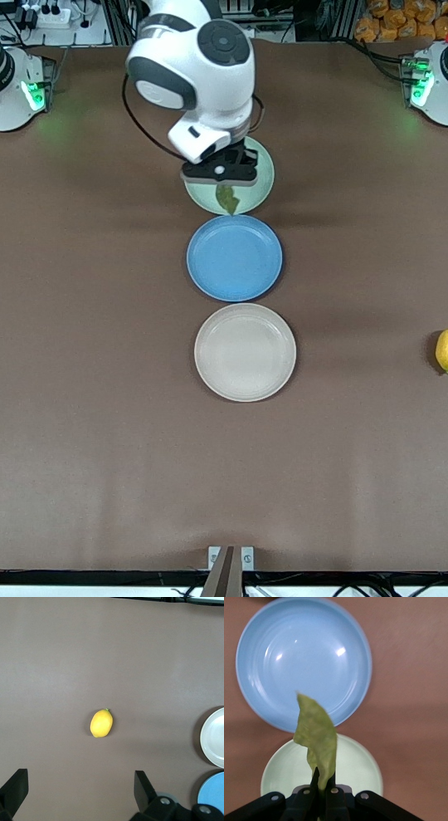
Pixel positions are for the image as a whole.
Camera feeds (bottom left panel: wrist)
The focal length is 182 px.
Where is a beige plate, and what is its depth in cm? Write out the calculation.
Location: (222, 737)
Endpoints: (220, 708), (220, 767)
Span in the image = 767 - 708 = 59 px
Actual span ~ 18.2 cm
Depth = focal length * actual span / span in the image = 182 * 18.2 / 59 = 56.1 cm
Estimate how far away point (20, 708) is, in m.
0.593
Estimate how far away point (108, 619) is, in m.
0.565
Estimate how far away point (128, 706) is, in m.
0.577
